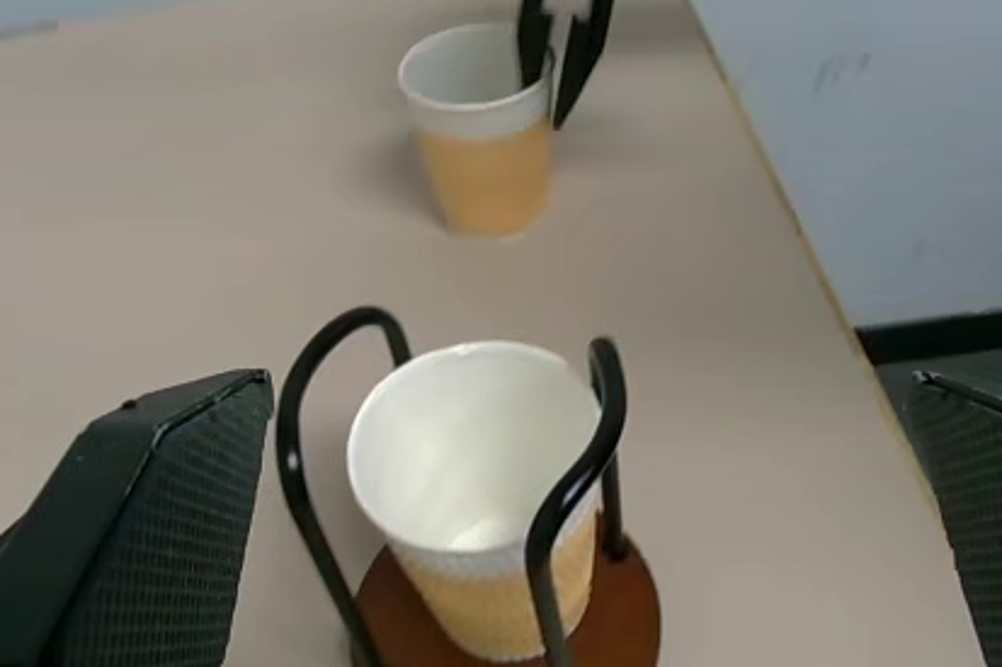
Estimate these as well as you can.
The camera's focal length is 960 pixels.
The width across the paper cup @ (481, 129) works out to 6.0 centimeters.
